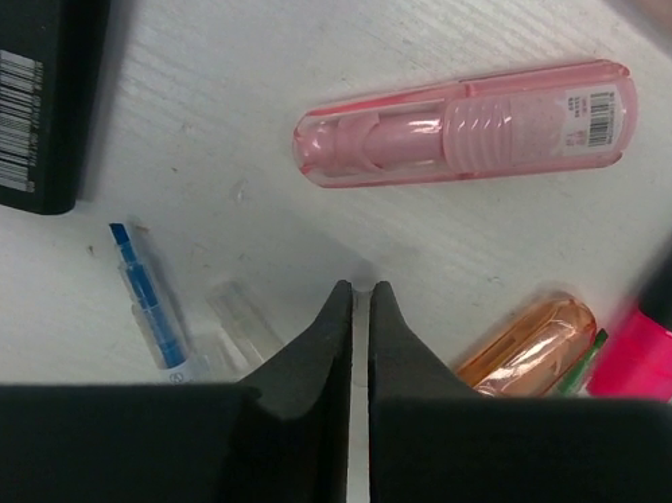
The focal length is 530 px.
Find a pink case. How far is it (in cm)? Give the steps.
Pixel: (469, 123)
Endpoints: (293, 147), (636, 109)
Size in the image = √((636 - 293)² + (147 - 109)²) = 345 px
Actual size ≈ 8.5 cm
Distance from the camera = focal length · actual size / size in the image = 530 · 8.5 / 345 = 13.1 cm
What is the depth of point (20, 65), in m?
0.111
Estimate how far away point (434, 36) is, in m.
0.130
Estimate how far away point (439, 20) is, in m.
0.128
